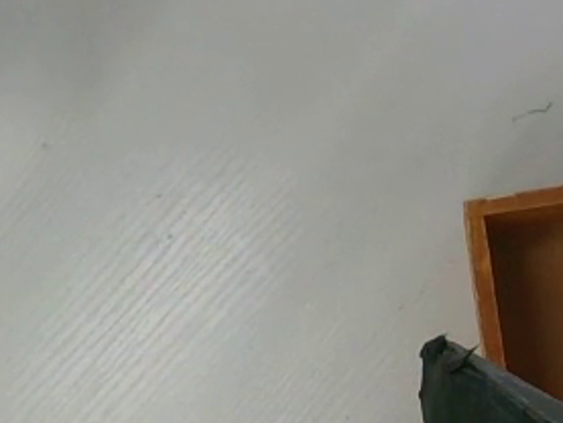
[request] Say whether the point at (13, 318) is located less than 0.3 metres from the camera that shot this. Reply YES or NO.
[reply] NO
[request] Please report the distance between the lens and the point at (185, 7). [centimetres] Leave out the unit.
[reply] 39.7
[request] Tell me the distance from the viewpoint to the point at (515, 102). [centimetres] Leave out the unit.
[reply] 35.4
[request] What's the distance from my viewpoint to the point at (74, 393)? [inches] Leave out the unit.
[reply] 14.7
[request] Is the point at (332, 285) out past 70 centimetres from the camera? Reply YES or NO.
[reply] NO
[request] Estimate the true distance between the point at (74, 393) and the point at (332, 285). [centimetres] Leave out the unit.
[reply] 13.5
